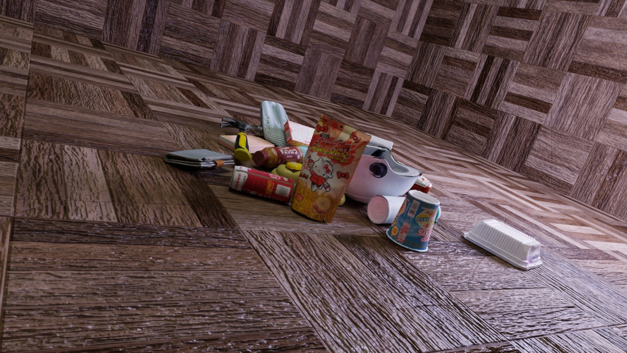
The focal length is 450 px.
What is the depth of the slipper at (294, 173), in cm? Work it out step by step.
Opposite edges: (277, 166), (345, 199)
Real size across the view ≈ 18.1 cm
Apparent size = sqrt((345 - 277)^2 + (199 - 166)^2) = 76 px
Distance from the camera = focal length * real size / apparent size = 450 * 18.1 / 76 = 107.2 cm
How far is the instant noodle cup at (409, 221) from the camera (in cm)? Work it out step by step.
Opposite edges: (426, 193), (403, 247)
Real size across the view ≈ 12.6 cm
Apparent size = sqrt((426 - 403)^2 + (247 - 193)^2) = 59 px
Distance from the camera = focal length * real size / apparent size = 450 * 12.6 / 59 = 96.1 cm
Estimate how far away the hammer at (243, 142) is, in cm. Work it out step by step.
Opposite edges: (221, 119), (261, 131)
Real size across the view ≈ 11.4 cm
Apparent size = sqrt((261 - 221)^2 + (131 - 119)^2) = 42 px
Distance from the camera = focal length * real size / apparent size = 450 * 11.4 / 42 = 122.1 cm
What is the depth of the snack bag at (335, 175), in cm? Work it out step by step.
Opposite edges: (346, 124), (303, 215)
Real size across the view ≈ 21.1 cm
Apparent size = sqrt((346 - 303)^2 + (215 - 124)^2) = 101 px
Distance from the camera = focal length * real size / apparent size = 450 * 21.1 / 101 = 94.0 cm
